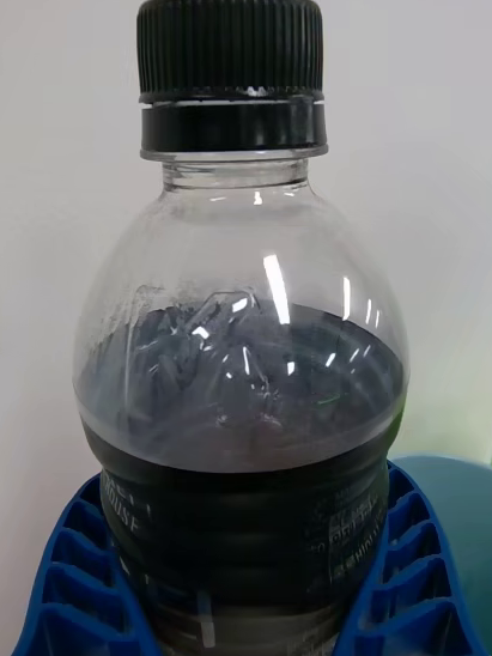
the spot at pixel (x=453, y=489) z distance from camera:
34.4 cm.
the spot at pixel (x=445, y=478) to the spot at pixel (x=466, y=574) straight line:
7.6 cm.
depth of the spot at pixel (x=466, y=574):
35.0 cm.
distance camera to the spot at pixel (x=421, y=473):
34.6 cm.
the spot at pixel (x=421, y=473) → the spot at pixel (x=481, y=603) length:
10.4 cm.
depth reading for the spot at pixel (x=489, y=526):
33.7 cm.
